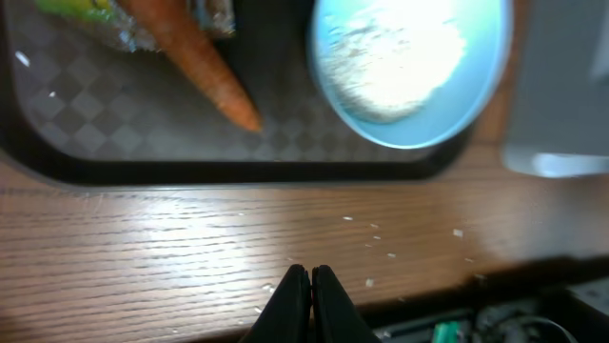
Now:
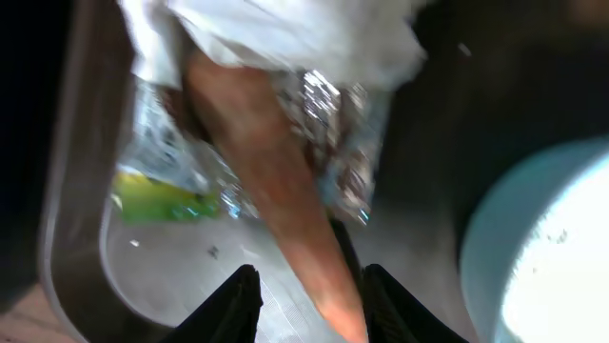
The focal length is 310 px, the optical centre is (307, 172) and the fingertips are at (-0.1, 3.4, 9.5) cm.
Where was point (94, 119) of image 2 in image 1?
out of view
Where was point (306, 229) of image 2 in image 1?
[188, 34]
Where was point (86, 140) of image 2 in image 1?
out of view
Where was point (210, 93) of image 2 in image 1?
out of view
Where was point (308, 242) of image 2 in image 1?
[193, 45]
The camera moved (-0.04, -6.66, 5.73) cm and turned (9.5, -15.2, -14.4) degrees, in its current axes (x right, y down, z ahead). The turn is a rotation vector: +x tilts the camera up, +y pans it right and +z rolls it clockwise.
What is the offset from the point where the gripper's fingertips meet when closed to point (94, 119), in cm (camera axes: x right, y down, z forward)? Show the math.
Same point in image 1: out of view, so can't triangulate
Estimated depth ~ 11.8 cm
Right of the camera = (x - centre x) * depth / focal length = (94 - 307) * 11.8 / 310 = -8.1 cm
Down from the camera = (y - centre y) * depth / focal length = (119 - 172) * 11.8 / 310 = -2.0 cm
From the fingertips = (right, down, depth) - fingertips = (-8.1, -2.0, 11.8) - (-0.1, 3.4, 9.5) = (-8.0, -5.4, 2.3) cm
If I closed now, would that point be between the fingertips? no
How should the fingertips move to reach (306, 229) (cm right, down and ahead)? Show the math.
Same point in image 1: (188, 34)
Lens distortion: small
Corrected for the turn = (188, 34) rotated by (-9.5, 15.2, 14.4) degrees = (306, 84)
Disparity in y = 84 - 229 = -145 px
Pixels from centre = 84 - 172 = -88 px
Depth = (focal length * move down - pixels from centre * move ahead) / disparity = (310 * (-6.66) - (-88) * 5.73) / (-145) = (-2064.6 - (-504.24)) / (-145) = -1560.36 / (-145) = 10.8 cm
Right of the camera = (x - centre x) * depth / focal length = (306 - 307) * 10.8 / 310 = 0.0 cm
Down from the camera = (y - centre y) * depth / focal length = (229 - 172) * 10.8 / 310 = 2.0 cm
From the fingertips = (right, down, depth) - fingertips = (0.0, 2.0, 10.8) - (-0.1, 3.4, 9.5) = (0.1, -1.4, 1.3) cm
If I closed now, would that point be between the fingertips? no
